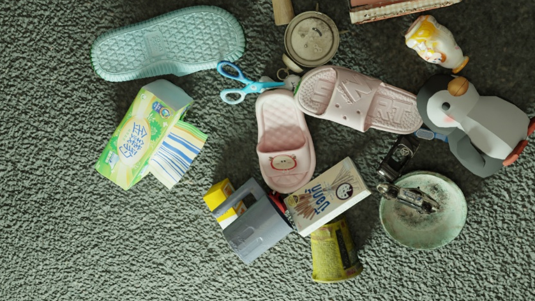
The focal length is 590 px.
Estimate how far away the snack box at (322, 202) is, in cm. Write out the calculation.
Opposite edges: (292, 219), (360, 174)
Real size: about 15.0 cm
Size in pixels = sqrt((360 - 292)^2 + (219 - 174)^2) = 82 px
Distance = focal length * real size / size in pixels = 590 * 15.0 / 82 = 107.9 cm
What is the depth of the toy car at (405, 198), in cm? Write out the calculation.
Opposite edges: (378, 184), (439, 209)
Real size: about 11.4 cm
Size in pixels = sqrt((439 - 378)^2 + (209 - 184)^2) = 66 px
Distance = focal length * real size / size in pixels = 590 * 11.4 / 66 = 101.9 cm
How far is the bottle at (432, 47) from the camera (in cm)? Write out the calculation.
Opposite edges: (412, 22), (464, 67)
Real size: about 11.4 cm
Size in pixels = sqrt((464 - 412)^2 + (67 - 22)^2) = 69 px
Distance = focal length * real size / size in pixels = 590 * 11.4 / 69 = 97.5 cm
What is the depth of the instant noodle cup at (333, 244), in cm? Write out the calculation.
Opposite edges: (327, 223), (347, 279)
Real size: about 11.3 cm
Size in pixels = sqrt((347 - 327)^2 + (279 - 223)^2) = 59 px
Distance = focal length * real size / size in pixels = 590 * 11.3 / 59 = 113.0 cm
